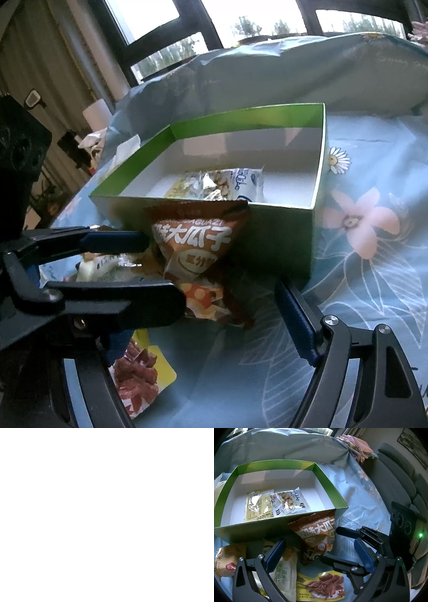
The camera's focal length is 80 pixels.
Of the orange seed packet at (317, 531) and the point at (359, 474), which sits deeper in the scene? -> the point at (359, 474)
the point at (330, 473) or the point at (361, 458) nearer to camera -> the point at (330, 473)
Let me know whether the point at (335, 544) is farther from the camera than 41cm. -> no
How far does the camera sit from the point at (314, 583)? I need it in centimetres. Roughly is fine. -> 10cm
Along the viewing direction, how far away is the point at (350, 486)? I need it in centimetres. Roughly is fine. -> 35cm
Give me the depth of the point at (339, 480). I need it in centimetres. Roughly is fine. -> 37cm
